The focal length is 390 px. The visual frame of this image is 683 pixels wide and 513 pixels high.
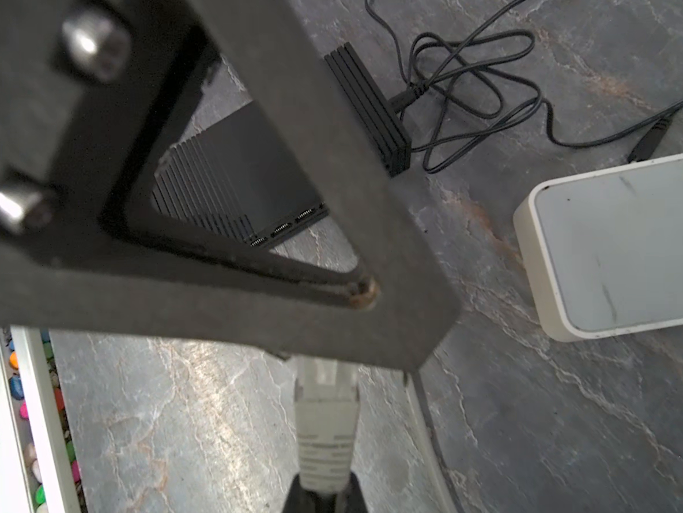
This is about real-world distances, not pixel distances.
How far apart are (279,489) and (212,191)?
14.3cm

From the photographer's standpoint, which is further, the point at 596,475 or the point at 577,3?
the point at 577,3

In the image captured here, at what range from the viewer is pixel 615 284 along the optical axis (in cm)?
17.4

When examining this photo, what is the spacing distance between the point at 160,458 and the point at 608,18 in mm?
333

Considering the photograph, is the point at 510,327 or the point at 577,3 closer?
the point at 510,327

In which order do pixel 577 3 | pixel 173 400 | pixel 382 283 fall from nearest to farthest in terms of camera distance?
1. pixel 382 283
2. pixel 173 400
3. pixel 577 3

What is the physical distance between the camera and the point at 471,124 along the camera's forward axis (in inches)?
8.82

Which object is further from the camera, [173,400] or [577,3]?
[577,3]

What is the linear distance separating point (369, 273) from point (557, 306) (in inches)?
5.69

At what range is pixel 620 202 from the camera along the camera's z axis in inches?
7.22

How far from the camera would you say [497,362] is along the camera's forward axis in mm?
191

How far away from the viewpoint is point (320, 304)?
62 mm

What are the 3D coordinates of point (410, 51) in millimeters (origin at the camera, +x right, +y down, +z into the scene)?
(40, -114, 238)

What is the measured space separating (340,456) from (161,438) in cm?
15.5

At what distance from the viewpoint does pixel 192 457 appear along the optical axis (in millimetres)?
190

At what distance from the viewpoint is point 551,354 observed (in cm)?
19.0

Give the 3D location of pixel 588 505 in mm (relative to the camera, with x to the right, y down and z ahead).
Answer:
(108, 103, 173)

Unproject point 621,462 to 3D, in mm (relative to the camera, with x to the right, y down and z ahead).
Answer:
(124, 86, 176)

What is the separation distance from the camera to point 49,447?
20.0 centimetres

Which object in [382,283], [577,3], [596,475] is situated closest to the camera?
[382,283]

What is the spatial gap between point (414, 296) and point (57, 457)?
235 millimetres

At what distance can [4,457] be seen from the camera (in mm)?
200

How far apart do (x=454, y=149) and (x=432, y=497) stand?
16.6 cm
